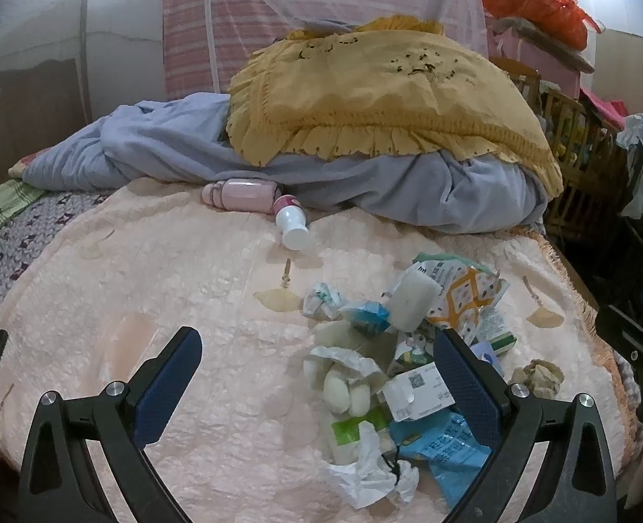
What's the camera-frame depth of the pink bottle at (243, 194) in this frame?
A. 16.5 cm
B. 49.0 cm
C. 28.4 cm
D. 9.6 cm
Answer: B
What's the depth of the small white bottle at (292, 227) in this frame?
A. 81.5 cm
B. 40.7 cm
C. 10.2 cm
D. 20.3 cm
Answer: B
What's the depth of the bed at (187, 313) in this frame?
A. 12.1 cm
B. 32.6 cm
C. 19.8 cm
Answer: B
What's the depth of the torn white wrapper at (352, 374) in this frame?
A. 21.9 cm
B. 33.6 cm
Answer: A
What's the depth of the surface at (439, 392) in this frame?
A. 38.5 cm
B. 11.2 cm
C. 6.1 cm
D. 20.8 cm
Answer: D
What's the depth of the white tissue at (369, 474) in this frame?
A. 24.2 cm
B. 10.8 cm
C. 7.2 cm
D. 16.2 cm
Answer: D
